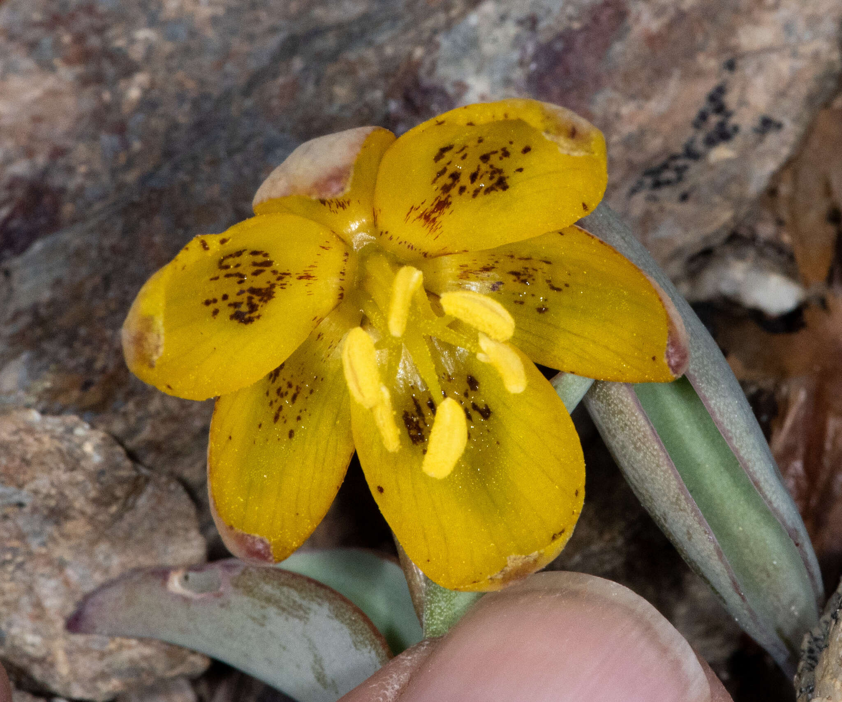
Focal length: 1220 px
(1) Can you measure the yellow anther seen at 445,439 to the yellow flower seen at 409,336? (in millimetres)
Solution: It's about 8 millimetres.
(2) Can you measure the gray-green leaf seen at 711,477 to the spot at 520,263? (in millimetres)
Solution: It's about 17 millimetres.
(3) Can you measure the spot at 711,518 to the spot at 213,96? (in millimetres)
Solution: It's about 50 millimetres.
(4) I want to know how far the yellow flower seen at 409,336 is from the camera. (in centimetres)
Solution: I'd say 7.0 centimetres.
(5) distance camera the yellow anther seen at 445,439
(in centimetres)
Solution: Depth: 6.5 centimetres.
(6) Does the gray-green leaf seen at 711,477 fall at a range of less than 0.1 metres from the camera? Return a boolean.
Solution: True
